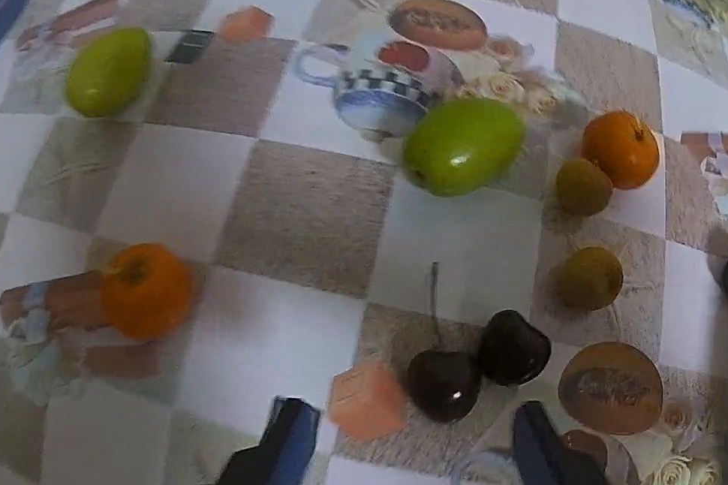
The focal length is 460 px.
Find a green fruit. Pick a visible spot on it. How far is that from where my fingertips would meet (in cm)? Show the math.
Where the fingertips would meet: at (407, 407), depth ≈ 13.1 cm
Green fruit: at (464, 143), depth ≈ 16.7 cm
Forward = object depth − fingertip depth = 16.7 − 13.1 = 3.6 cm
Right of the fingertips ≈ 2.2 cm
Down from the fingertips ≈ -8.9 cm
Straight-line distance = √(forward² + right² + down²) = √(3.6² + 2.2² + (-8.9)²) = 9.8 cm
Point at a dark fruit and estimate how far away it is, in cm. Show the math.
Position in the image: (514, 353)
Opposite edges: (484, 329), (538, 374)
Span in the image = √((538 − 484)² + (374 − 329)²) = 70 px
Real span ≈ 2.6 cm
Distance = focal length × real span ÷ span in the image = 460 × 2.6 ÷ 70 = 17.1 cm
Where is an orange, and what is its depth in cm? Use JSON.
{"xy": [618, 143], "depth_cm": 17.8}
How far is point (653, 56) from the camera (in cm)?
22.6
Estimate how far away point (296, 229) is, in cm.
18.7
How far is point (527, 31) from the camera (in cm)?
22.1
